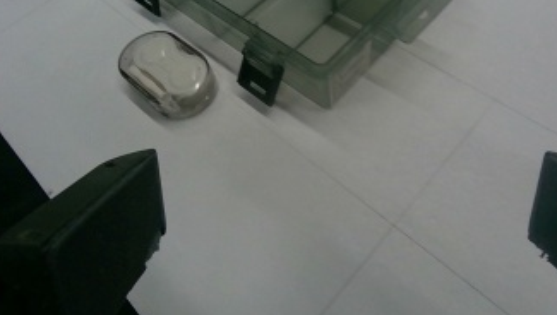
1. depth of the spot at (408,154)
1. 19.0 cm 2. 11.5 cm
1.
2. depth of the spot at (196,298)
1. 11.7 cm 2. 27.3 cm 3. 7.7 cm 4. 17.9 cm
4.
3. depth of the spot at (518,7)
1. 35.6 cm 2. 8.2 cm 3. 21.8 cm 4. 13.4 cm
3.
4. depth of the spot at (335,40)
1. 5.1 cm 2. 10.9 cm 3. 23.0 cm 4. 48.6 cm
3.
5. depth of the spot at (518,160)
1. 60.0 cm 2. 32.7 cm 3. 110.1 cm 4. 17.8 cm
4.
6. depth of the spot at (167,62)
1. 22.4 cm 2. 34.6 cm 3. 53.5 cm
1.
